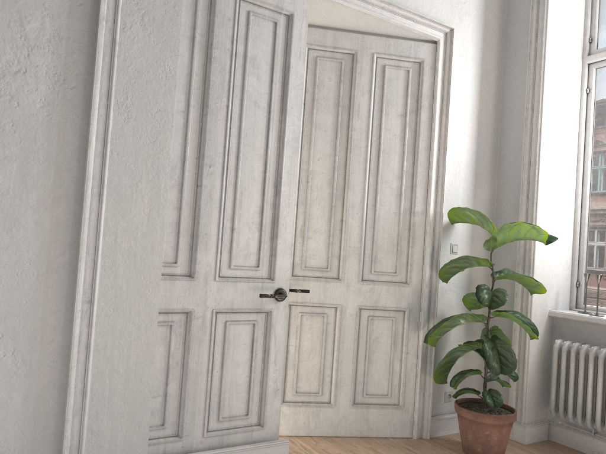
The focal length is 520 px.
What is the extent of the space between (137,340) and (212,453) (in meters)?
0.76

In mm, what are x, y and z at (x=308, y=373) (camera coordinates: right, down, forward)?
(38, 970, 3586)

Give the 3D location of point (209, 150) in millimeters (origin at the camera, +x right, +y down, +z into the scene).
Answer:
(-513, -444, 2868)

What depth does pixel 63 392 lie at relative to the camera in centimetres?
247

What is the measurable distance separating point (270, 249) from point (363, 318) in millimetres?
970

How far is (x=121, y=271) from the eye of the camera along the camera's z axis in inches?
103

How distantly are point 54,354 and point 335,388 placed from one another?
6.10 ft

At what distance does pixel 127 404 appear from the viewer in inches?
104

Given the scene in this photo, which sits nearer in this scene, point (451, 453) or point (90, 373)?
point (90, 373)

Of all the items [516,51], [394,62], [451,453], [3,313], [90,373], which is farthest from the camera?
[516,51]

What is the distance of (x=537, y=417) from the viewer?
3797 mm

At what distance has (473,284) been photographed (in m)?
3.97

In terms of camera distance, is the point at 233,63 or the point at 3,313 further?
the point at 233,63

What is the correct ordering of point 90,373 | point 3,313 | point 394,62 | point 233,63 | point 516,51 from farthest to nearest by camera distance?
1. point 516,51
2. point 394,62
3. point 233,63
4. point 90,373
5. point 3,313

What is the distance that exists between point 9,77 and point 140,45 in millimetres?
633

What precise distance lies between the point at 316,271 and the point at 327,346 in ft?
1.71

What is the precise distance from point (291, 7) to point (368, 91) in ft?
2.74

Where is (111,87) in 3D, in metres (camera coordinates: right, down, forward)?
(-0.94, -0.71, 2.56)

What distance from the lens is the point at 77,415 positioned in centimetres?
250

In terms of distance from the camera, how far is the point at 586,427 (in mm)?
3630

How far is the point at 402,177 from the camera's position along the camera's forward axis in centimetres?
372

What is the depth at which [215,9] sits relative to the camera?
287 centimetres

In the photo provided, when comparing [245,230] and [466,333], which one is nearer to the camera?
[245,230]
